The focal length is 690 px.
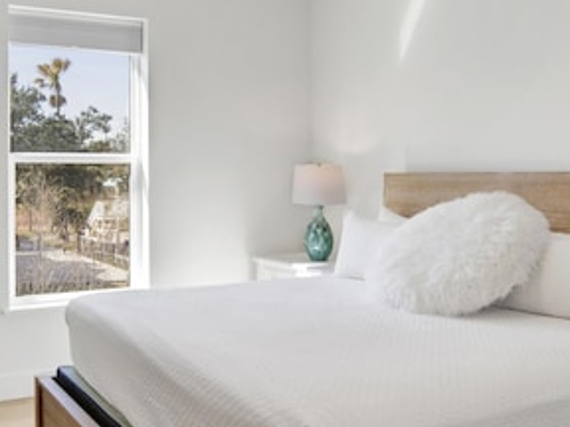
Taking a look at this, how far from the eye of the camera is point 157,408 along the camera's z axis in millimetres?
2053

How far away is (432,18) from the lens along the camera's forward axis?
3.83 meters

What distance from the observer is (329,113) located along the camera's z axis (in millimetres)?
4605

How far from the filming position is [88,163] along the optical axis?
3.97m

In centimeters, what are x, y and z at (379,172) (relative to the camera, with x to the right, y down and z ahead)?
(56, -25, 424)

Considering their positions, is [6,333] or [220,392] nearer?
[220,392]

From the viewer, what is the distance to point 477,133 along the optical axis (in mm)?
3627

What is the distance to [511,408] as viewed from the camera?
181cm

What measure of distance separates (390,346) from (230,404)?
2.09 ft

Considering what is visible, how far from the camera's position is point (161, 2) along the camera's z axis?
4.10 m

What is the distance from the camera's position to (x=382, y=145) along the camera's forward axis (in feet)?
13.8

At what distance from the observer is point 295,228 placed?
477 cm

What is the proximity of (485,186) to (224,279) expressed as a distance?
1.76m

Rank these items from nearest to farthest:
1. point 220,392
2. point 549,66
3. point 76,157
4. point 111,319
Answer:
point 220,392 → point 111,319 → point 549,66 → point 76,157

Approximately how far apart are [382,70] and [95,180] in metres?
1.84

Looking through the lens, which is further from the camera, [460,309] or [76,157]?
[76,157]

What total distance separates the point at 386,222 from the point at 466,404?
6.26 feet

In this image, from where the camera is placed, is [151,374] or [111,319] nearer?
[151,374]

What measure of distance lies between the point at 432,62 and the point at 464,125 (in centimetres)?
42

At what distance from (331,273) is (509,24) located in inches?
61.9

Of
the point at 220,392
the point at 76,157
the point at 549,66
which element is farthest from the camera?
the point at 76,157

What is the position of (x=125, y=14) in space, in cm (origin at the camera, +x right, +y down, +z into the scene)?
(-95, -119, 396)

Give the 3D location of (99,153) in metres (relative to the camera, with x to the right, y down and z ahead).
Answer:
(-1.11, -0.36, 4.01)
